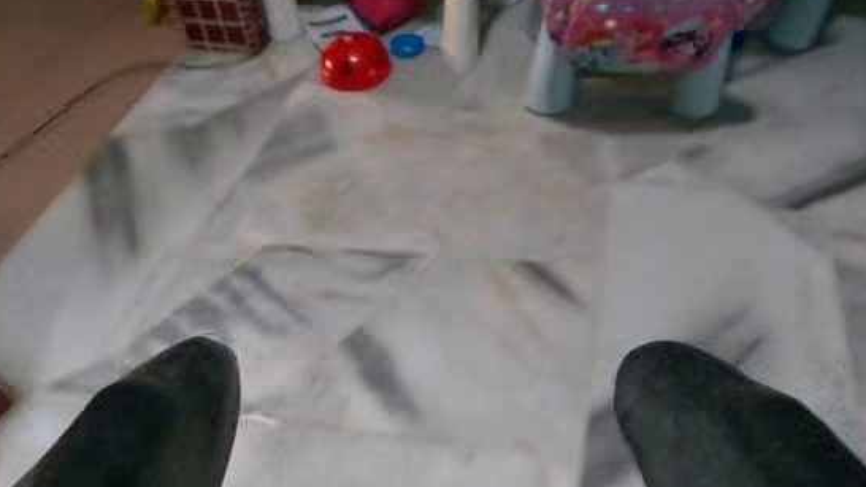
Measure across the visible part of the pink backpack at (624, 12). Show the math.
Actual size ≈ 28.7 cm
Endpoints: (546, 12), (758, 12)
Apparent size = 758 − 546 = 212 px
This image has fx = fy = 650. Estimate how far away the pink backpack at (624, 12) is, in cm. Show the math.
Depth = focal length × actual size ÷ apparent size = 650 × 28.7 ÷ 212 = 88.0 cm
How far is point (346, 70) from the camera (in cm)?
128.8
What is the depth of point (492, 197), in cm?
107.7
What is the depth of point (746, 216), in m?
1.003
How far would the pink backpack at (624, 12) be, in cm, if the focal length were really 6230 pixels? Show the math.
Depth = focal length × actual size ÷ apparent size = 6230 × 28.7 ÷ 212 = 843.4 cm
